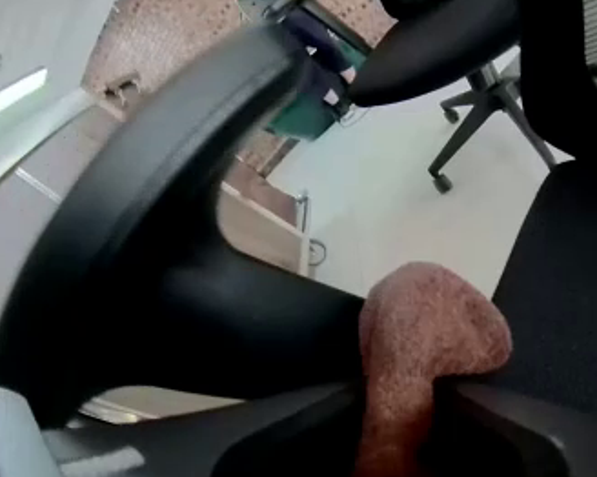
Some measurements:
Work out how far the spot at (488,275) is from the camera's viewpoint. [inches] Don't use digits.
Twenty-two inches
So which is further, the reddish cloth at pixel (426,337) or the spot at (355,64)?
The spot at (355,64)
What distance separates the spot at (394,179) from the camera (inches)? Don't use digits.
Forty-four inches
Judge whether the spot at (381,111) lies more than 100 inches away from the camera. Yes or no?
No
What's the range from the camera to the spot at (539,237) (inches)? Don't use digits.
Five inches
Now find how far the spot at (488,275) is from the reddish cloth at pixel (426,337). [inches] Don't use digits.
Twenty-five inches
